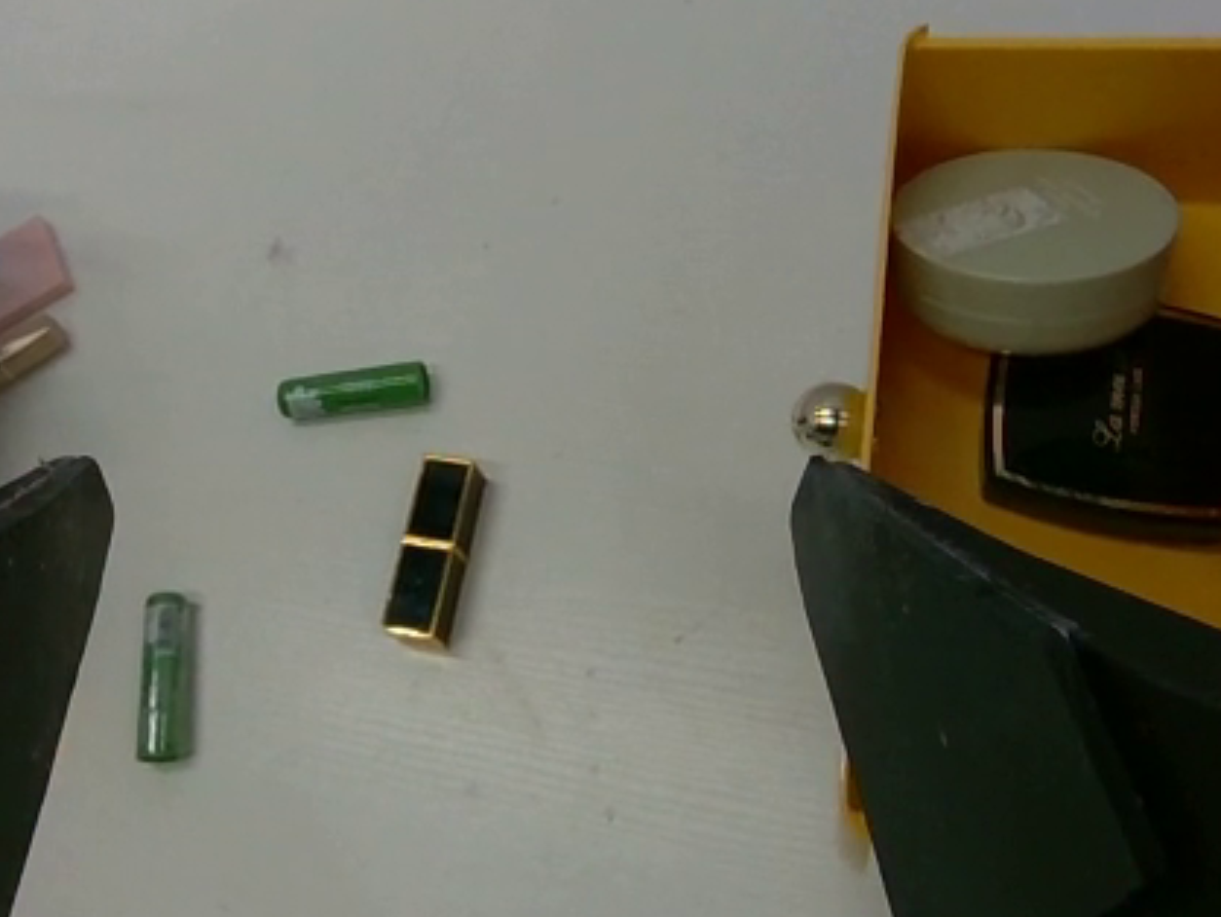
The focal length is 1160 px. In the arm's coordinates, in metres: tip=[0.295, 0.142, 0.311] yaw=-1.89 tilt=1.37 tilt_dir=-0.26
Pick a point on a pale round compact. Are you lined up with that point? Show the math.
Pale round compact: at (1035, 243)
Spot straight below the gripper: (694, 786)
Offset right in the picture ~ 0.120 m
Offset up in the picture ~ 0.120 m
Picture right, in the arm's axes = (cos(yaw), sin(yaw)) = (cos(-1.89), sin(-1.89)) = (-0.314, -0.949)
Picture up, in the arm's axes = (-sin(yaw), cos(yaw)) = (0.949, -0.314)
Move = offset right * picture right + offset up * picture up = 0.120 * (-0.314, -0.949) + 0.120 * (0.949, -0.314) = (0.076, -0.152) m
New position = tip + move = (0.295, 0.142) + (0.076, -0.152) = (0.371, -0.010) m
Distance to move = sqrt(0.076**2 + (-0.152)**2) = 0.170 m
Lined up (within 0.02 m)? 0.170 >= 0.02, so no
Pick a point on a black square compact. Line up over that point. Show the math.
Black square compact: at (1117, 427)
Spot straight below the gripper: (694, 786)
Offset right in the picture ~ 0.135 m
Offset up in the picture ~ 0.073 m
Picture right, in the arm's axes = (cos(yaw), sin(yaw)) = (cos(-1.89), sin(-1.89)) = (-0.314, -0.949)
Picture up, in the arm's axes = (-sin(yaw), cos(yaw)) = (0.949, -0.314)
Move = offset right * picture right + offset up * picture up = 0.135 * (-0.314, -0.949) + 0.073 * (0.949, -0.314) = (0.027, -0.151) m
New position = tip + move = (0.295, 0.142) + (0.027, -0.151) = (0.322, -0.009) m
Distance to move = sqrt(0.027**2 + (-0.151)**2) = 0.153 m
Lined up to begin with (within 0.02 m)? 0.153 >= 0.02, so no
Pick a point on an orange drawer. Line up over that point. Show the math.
Orange drawer: at (1096, 89)
Spot straight below the gripper: (694, 786)
Offset right in the picture ~ 0.146 m
Offset up in the picture ~ 0.163 m
Picture right, in the arm's axes = (cos(yaw), sin(yaw)) = (cos(-1.89), sin(-1.89)) = (-0.314, -0.949)
Picture up, in the arm's axes = (-sin(yaw), cos(yaw)) = (0.949, -0.314)
Move = offset right * picture right + offset up * picture up = 0.146 * (-0.314, -0.949) + 0.163 * (0.949, -0.314) = (0.109, -0.190) m
New position = tip + move = (0.295, 0.142) + (0.109, -0.190) = (0.404, -0.048) m
Distance to move = sqrt(0.109**2 + (-0.190)**2) = 0.219 m
Lined up to begin with (within 0.02 m)? 0.219 >= 0.02, so no
